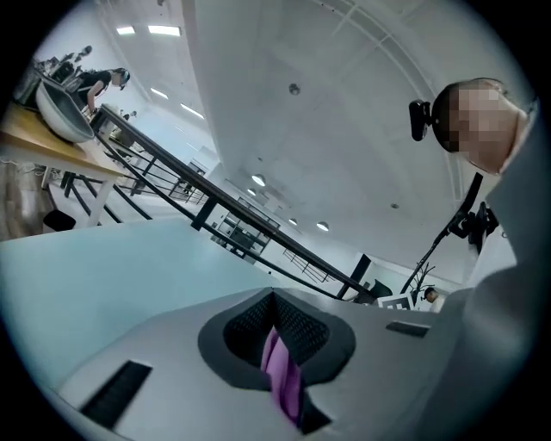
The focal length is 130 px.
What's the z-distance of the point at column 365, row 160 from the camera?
2.555 m.

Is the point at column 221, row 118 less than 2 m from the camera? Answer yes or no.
No.

